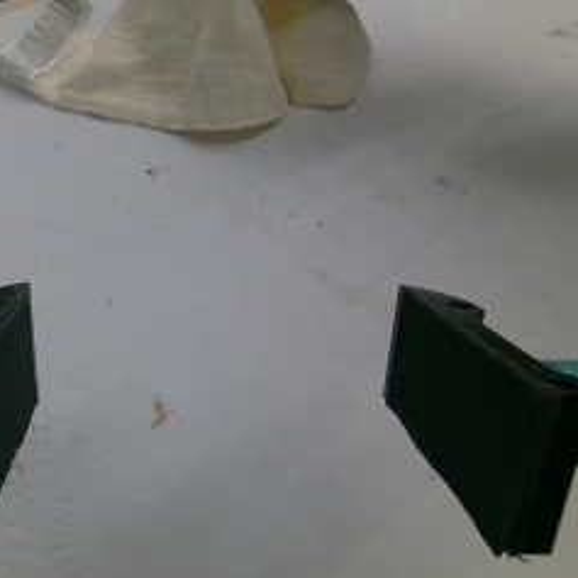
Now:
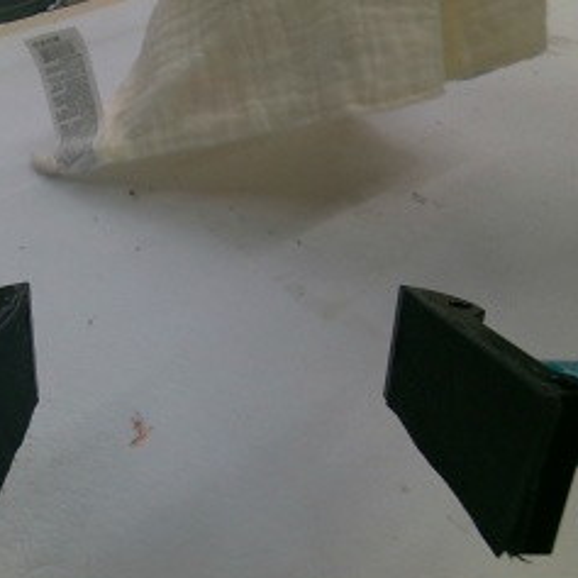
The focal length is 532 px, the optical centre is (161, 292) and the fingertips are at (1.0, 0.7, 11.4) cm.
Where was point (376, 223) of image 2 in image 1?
[400, 207]
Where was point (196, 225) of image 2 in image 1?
[216, 205]
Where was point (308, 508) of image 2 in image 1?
[329, 494]
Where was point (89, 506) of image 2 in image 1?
[109, 487]
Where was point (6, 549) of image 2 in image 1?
[25, 530]
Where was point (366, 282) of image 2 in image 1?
[390, 268]
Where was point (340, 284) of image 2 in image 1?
[364, 268]
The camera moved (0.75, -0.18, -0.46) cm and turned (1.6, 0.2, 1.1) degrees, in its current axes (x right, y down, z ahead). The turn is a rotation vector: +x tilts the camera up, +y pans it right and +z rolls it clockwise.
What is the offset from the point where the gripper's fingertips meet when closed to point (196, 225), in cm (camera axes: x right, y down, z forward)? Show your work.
Same point in image 1: (216, 205)
Lens distortion: small, but there's too little parallax to triangulate reliably
Depth ≈ 25.9 cm
Right of the camera = (x − centre x) × depth ÷ focal length = (196 − 161) × 25.9 ÷ 532 = 1.7 cm
Down from the camera = (y − centre y) × depth ÷ focal length = (225 − 292) × 25.9 ÷ 532 = -3.3 cm
From the fingertips = (right, down, depth) − fingertips = (1.7, -3.3, 25.9) − (1.0, 0.7, 11.4) = (0.7, -4.0, 14.5) cm
Between the fingers? no
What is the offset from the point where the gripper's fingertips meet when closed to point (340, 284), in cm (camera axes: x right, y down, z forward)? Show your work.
Same point in image 1: (364, 268)
Lens distortion: small
Corrected for the turn = (364, 268) rotated by (-1.6, -0.2, -1.1) degrees = (361, 279)
Shift in x = 361 − 340 = 21 px
Pixels from centre = 361 − 161 = 200 px
Depth = (focal length × move right − pixels from centre × move ahead) ÷ shift = (532 × 0.75 − 200 × (-0.46)) ÷ 21 = (399 − (-92)) ÷ 21 = 491 ÷ 21 = 23.4 cm
Right of the camera = (x − centre x) × depth ÷ focal length = (340 − 161) × 23.4 ÷ 532 = 7.9 cm
Down from the camera = (y − centre y) × depth ÷ focal length = (284 − 292) × 23.4 ÷ 532 = -0.4 cm
From the fingertips = (right, down, depth) − fingertips = (7.9, -0.4, 23.4) − (1.0, 0.7, 11.4) = (6.9, -1.1, 12.0) cm
Between the fingers? no
